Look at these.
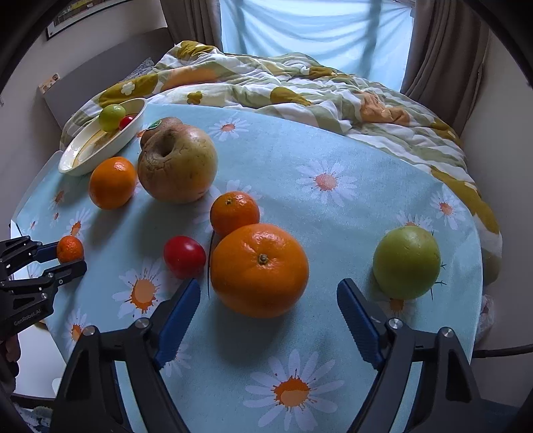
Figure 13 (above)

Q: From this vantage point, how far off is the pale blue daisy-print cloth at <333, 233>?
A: 0.161 metres
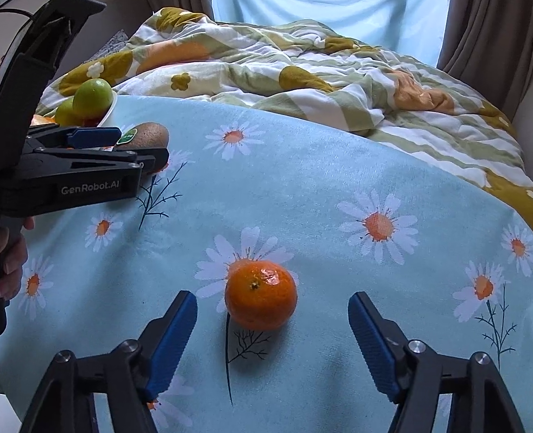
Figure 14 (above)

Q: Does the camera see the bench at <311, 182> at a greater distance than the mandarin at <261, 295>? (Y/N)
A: Y
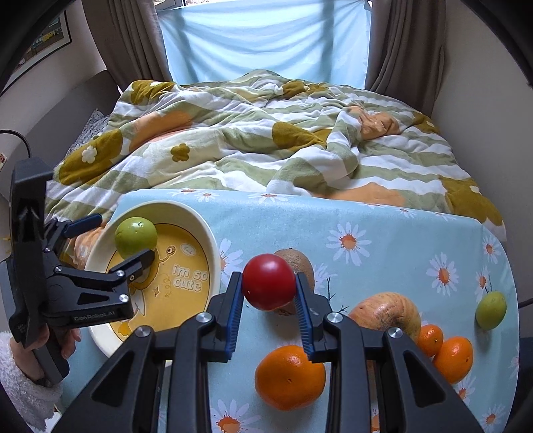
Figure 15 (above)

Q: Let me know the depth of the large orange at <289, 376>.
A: 0.120 metres
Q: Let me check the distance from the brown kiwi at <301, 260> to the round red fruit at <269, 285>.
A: 0.087 metres
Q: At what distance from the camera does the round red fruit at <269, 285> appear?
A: 0.105 metres
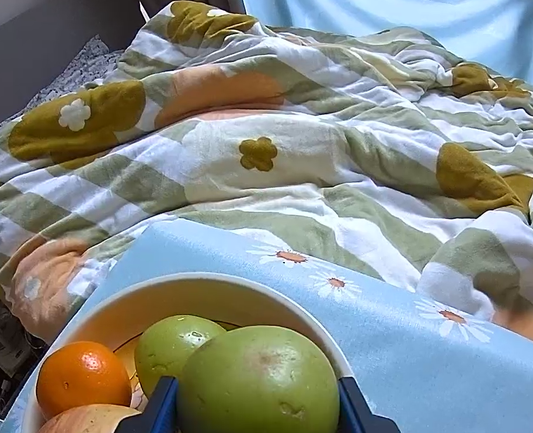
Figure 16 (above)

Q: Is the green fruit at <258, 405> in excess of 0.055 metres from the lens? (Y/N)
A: Y
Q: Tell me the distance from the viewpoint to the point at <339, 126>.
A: 0.600 metres
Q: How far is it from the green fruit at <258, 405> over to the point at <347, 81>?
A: 0.756 metres
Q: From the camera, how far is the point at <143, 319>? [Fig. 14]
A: 0.135 metres
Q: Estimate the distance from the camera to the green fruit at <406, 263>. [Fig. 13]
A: 0.106 metres
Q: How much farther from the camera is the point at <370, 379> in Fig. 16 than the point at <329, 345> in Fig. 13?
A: 0.068 metres
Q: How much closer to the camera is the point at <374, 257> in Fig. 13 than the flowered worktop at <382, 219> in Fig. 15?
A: 0.099 metres
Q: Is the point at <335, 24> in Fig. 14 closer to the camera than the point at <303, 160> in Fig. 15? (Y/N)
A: N
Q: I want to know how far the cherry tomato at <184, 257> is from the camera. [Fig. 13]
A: 0.129 metres
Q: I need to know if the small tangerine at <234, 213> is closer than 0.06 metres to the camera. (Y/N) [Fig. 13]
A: N
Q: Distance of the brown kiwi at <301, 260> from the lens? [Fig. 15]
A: 0.186 metres
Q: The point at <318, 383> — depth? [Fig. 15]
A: 0.119 metres
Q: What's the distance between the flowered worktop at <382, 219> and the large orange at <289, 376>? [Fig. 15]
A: 0.214 metres
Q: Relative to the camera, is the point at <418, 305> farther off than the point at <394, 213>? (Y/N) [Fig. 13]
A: N
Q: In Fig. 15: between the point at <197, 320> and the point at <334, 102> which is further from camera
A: the point at <334, 102>
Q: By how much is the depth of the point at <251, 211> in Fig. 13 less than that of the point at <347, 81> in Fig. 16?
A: 0.586 metres
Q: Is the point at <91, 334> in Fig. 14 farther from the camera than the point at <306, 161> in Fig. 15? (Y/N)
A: N
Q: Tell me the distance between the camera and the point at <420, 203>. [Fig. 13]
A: 0.174 metres
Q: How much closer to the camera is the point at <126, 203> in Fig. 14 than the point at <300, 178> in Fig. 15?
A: 0.233 metres
